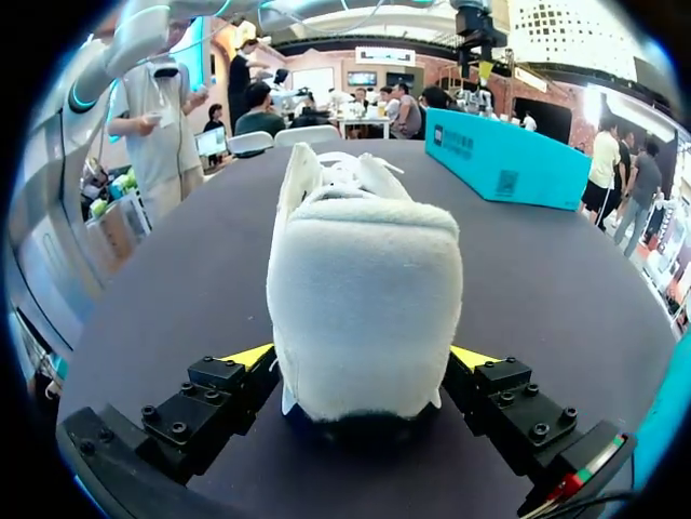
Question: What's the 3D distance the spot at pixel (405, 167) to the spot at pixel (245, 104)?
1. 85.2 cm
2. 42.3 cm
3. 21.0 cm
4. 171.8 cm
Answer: 4.

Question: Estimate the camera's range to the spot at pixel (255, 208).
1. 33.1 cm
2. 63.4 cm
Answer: 1.

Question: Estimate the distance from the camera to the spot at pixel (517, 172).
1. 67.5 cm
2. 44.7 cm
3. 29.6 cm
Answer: 3.

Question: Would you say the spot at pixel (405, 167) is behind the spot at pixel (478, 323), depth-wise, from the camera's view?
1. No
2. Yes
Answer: 2.

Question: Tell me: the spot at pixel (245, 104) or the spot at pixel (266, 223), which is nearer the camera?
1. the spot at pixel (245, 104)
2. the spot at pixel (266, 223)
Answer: 2.

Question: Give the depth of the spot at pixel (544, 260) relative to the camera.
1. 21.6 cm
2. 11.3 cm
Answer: 1.

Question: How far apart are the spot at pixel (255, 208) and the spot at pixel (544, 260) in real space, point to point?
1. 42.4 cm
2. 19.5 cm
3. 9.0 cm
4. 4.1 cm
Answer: 1.

